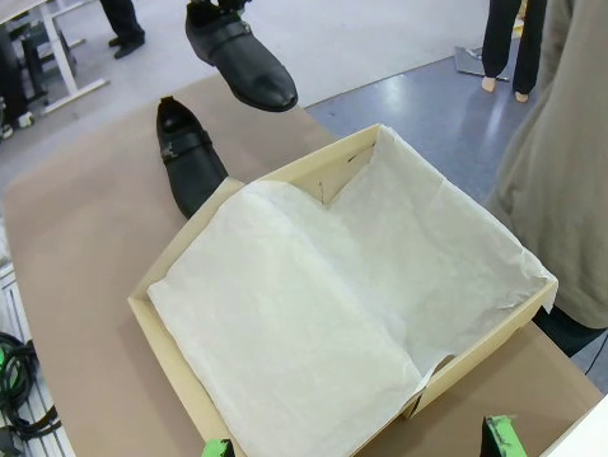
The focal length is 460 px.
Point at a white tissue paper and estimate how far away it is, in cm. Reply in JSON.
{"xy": [313, 313], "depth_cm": 47.7}
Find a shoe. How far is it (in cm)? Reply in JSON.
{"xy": [197, 171], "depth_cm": 64.9}
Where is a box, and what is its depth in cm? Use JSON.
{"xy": [321, 173], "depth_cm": 61.9}
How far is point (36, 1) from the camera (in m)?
1.618
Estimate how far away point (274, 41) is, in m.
2.662
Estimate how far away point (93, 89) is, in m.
2.354
